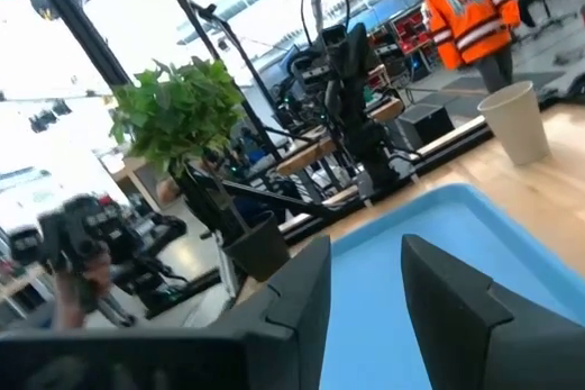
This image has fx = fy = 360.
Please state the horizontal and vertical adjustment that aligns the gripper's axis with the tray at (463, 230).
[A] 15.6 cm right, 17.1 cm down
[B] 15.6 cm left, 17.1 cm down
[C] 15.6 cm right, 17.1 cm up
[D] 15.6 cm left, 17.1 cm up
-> [A]
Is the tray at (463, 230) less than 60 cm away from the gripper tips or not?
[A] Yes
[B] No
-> [A]
